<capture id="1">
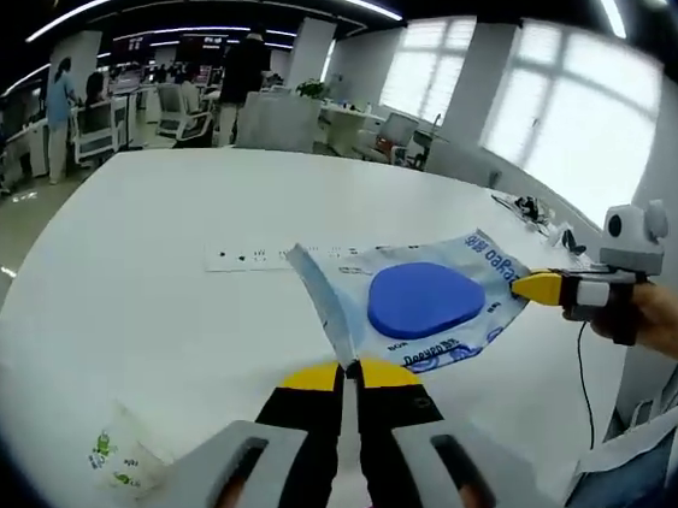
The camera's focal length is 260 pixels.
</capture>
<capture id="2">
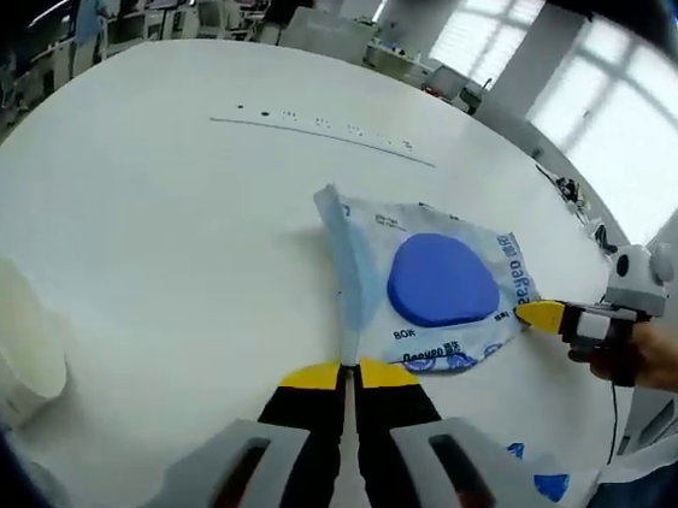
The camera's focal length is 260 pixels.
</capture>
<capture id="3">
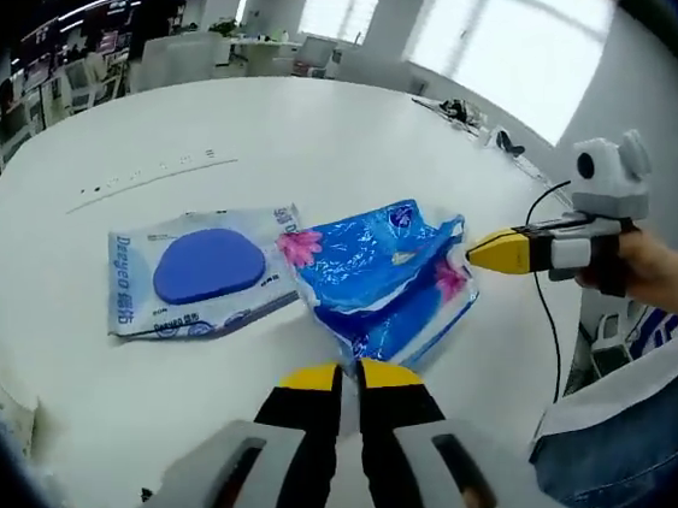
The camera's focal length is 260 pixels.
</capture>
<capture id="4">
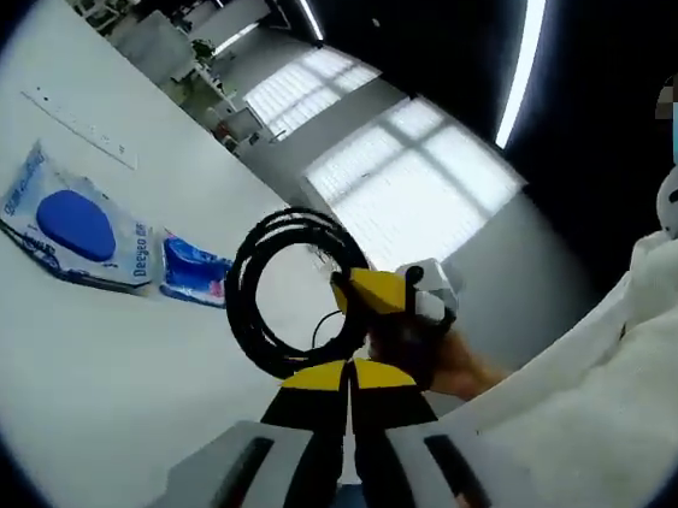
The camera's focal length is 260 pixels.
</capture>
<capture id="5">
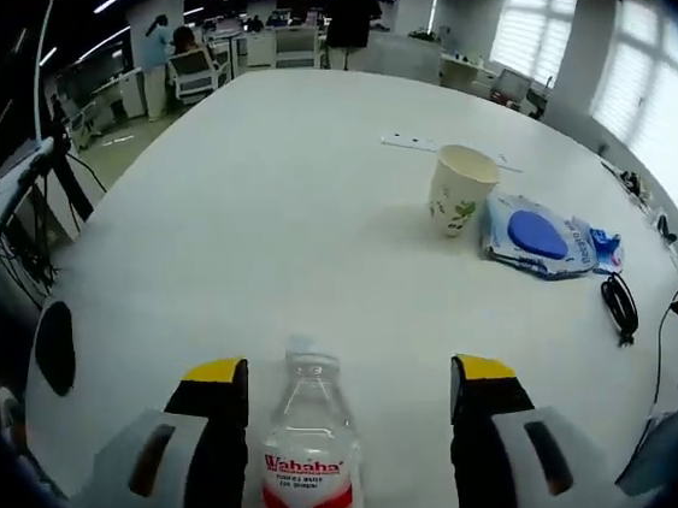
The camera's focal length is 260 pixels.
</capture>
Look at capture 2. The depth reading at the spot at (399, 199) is 231 millimeters.
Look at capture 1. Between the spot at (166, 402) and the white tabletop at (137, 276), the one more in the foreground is the spot at (166, 402).
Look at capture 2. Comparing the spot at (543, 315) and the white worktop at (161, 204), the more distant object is the spot at (543, 315).
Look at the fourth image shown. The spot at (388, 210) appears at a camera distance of 2381 millimeters.
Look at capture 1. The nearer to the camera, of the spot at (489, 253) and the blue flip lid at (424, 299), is the blue flip lid at (424, 299).
